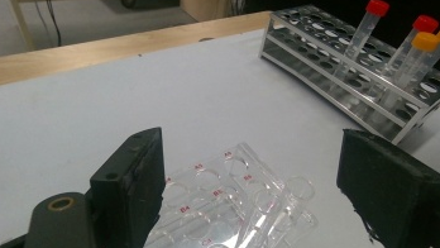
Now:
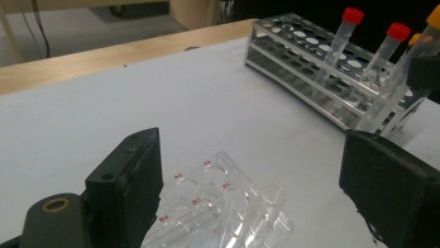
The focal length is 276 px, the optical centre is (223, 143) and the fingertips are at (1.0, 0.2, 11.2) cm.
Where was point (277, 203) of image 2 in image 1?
[304, 196]
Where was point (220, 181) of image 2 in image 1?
[241, 173]
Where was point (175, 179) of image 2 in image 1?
[195, 169]
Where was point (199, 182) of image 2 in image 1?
[219, 174]
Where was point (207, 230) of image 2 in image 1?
[228, 222]
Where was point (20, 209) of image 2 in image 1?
[35, 197]
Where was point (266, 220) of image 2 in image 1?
[288, 214]
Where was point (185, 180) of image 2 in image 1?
[205, 171]
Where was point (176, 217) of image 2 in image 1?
[195, 208]
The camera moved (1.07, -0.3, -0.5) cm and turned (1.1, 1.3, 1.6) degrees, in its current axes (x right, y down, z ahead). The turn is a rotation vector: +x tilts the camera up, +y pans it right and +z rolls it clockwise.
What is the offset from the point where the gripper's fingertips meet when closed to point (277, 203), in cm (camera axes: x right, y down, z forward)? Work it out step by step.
Match in image 1: (304, 196)
Lens distortion: small
With the camera's turn undone = (304, 196) rotated by (-1.1, -1.3, -1.6) degrees = (299, 199)
Parallax in x = 299 − 277 = 22 px
Pixels from centre = 299 − 223 = 76 px
Depth = (focal length × move right − pixels from centre × move ahead) ÷ parallax = (276 × 1.07 − 76 × (-0.5)) ÷ 22 = (295.32 − (-38)) ÷ 22 = 333.32 ÷ 22 = 15.2 cm
Right of the camera = (x − centre x) × depth ÷ focal length = (277 − 223) × 15.2 ÷ 276 = 3.0 cm
Down from the camera = (y − centre y) × depth ÷ focal length = (203 − 143) × 15.2 ÷ 276 = 3.3 cm
Offset = (right, down, depth) − fingertips = (3.0, 3.3, 15.2) − (1.0, 0.2, 11.2) = (2.0, 3.1, 4.0) cm
Would the fingertips close on that exact spot? no
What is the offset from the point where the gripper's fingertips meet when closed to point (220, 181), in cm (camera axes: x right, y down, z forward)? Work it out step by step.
Match in image 1: (241, 173)
Lens distortion: small
With the camera's turn undone = (241, 173) rotated by (-1.1, -1.3, -1.6) degrees = (236, 178)
Parallax in x = 236 − 220 = 16 px
Pixels from centre = 236 − 223 = 13 px
Depth = (focal length × move right − pixels from centre × move ahead) ÷ parallax = (276 × 1.07 − 13 × (-0.5)) ÷ 16 = (295.32 − (-6.5)) ÷ 16 = 301.82 ÷ 16 = 18.9 cm
Right of the camera = (x − centre x) × depth ÷ focal length = (220 − 223) × 18.9 ÷ 276 = -0.2 cm
Down from the camera = (y − centre y) × depth ÷ focal length = (181 − 143) × 18.9 ÷ 276 = 2.6 cm
Offset = (right, down, depth) − fingertips = (-0.2, 2.6, 18.9) − (1.0, 0.2, 11.2) = (-1.2, 2.4, 7.7) cm
Would the fingertips close on that exact spot? no
